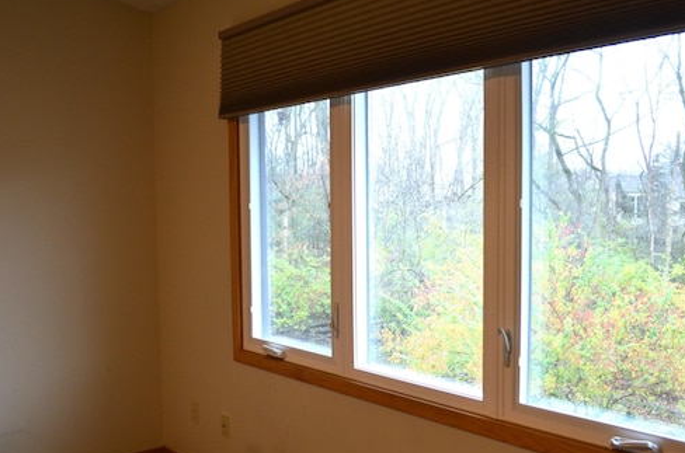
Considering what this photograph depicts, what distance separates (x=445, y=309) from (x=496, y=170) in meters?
0.51

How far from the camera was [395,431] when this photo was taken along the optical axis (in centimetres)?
204

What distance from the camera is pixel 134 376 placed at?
330 cm

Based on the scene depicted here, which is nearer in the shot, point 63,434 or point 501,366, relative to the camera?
point 501,366

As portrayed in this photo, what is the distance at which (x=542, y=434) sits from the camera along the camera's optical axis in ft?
5.32

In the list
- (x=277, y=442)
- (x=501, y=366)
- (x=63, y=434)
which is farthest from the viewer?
(x=63, y=434)

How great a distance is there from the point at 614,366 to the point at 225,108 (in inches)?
78.4

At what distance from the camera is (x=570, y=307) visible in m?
1.62

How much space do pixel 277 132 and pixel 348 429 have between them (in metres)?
1.33

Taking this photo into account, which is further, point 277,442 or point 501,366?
point 277,442

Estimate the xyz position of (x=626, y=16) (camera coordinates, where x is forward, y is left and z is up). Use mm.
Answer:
(1402, -690, 510)

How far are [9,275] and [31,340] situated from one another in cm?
35

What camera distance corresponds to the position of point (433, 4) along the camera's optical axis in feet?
5.97

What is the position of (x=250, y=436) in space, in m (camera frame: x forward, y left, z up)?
(2.72, 0.44, -1.01)

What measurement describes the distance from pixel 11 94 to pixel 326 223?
5.88ft

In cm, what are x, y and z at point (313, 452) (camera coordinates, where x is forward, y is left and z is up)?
(237, 12, -95)

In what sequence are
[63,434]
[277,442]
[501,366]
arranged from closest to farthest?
[501,366], [277,442], [63,434]

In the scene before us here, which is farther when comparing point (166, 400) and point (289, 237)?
point (166, 400)

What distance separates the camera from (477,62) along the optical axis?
1692 millimetres

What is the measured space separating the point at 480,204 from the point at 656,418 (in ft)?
2.55

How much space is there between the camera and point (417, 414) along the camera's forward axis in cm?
195

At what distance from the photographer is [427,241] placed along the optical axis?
2.01 meters

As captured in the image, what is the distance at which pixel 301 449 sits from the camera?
8.01 ft
